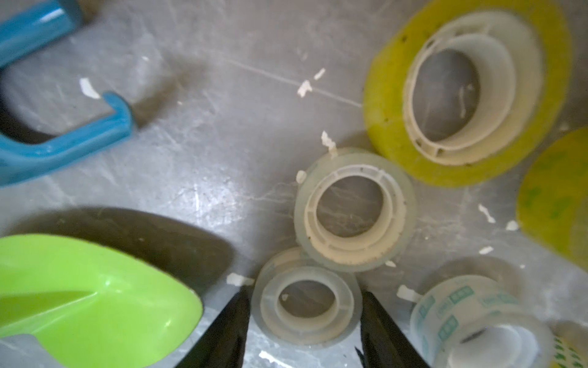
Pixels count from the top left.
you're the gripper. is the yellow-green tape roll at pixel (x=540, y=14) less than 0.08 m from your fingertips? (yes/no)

No

